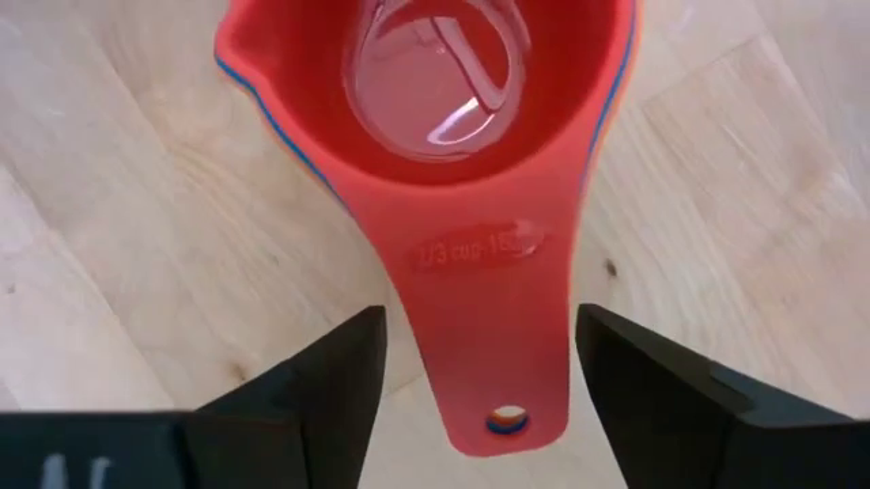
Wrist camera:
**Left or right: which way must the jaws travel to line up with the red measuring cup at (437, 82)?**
Left.

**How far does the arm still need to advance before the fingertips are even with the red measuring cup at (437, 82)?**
3.4 cm.

